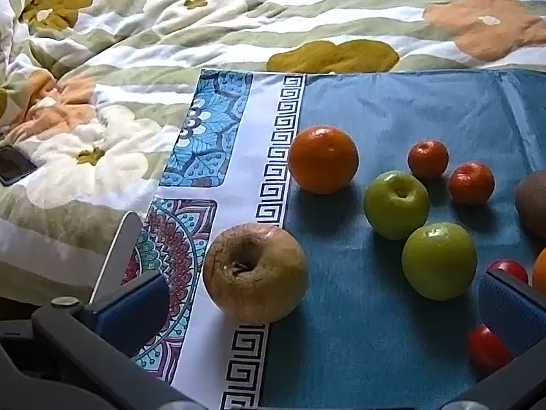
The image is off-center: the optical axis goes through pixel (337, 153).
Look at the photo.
[request] Tell me the coordinates of the phone in the camera's frame of reference, where the axes are x right, y down, z forward, in cm.
[reply] (-62.4, -0.6, 80.5)
